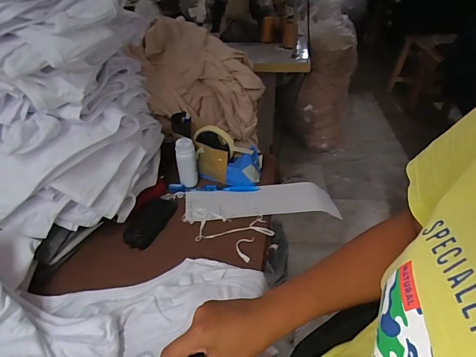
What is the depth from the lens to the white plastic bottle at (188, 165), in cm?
66.2
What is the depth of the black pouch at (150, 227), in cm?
61.5
